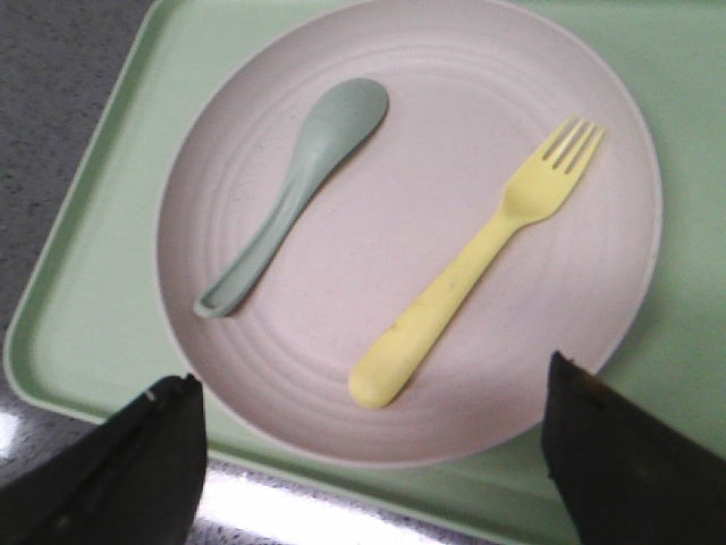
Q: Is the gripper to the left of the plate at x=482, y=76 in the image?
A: yes
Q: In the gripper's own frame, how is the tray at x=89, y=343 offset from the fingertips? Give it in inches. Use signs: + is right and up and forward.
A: [-5.7, -2.9, 6.3]
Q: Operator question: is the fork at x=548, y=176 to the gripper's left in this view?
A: no
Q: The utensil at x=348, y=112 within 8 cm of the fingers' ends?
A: no
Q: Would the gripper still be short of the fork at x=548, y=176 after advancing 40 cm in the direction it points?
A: no
